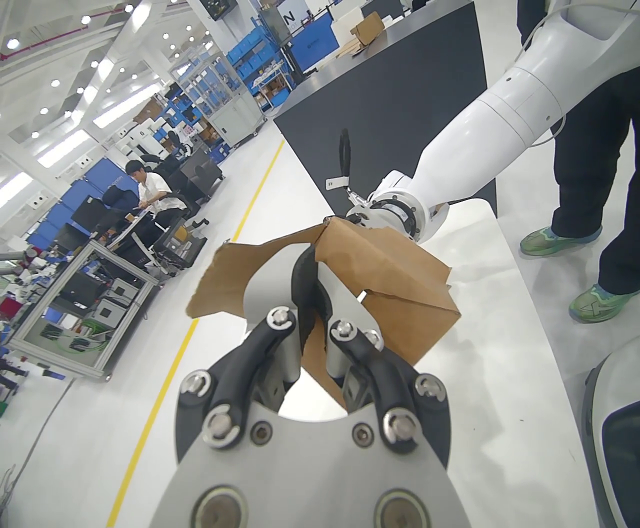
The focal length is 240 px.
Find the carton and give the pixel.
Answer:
(390, 280)

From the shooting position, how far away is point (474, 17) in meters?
0.606

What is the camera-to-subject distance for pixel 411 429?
0.204ft

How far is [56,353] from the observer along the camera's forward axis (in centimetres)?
203.1

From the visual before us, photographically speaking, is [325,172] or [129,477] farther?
[129,477]

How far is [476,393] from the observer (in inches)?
11.94

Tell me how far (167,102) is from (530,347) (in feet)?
27.859

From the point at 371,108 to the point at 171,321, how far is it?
2.410m

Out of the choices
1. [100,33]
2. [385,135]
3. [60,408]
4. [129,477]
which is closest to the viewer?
[385,135]

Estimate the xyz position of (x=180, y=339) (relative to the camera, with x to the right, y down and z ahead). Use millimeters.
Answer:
(-1125, 621, 2013)

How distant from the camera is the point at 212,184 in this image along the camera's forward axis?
171.43 inches

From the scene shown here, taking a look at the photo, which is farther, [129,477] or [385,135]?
[129,477]

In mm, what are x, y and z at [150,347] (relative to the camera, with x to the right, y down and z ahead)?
(-1547, 774, 2221)

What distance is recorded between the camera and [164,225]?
2.957 meters

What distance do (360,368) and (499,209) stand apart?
59.52 inches

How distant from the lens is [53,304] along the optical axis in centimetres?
244.9

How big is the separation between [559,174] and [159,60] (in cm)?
825.8

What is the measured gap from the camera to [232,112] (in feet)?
17.441
